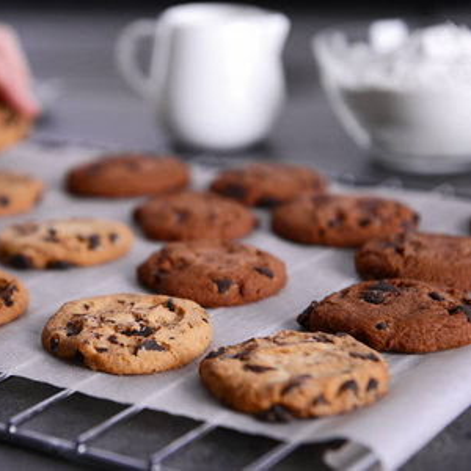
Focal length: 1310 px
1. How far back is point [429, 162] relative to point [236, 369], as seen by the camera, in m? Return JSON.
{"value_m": 0.203}
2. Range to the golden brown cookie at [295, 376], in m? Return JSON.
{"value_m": 0.447}
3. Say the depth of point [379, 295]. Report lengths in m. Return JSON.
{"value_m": 0.492}
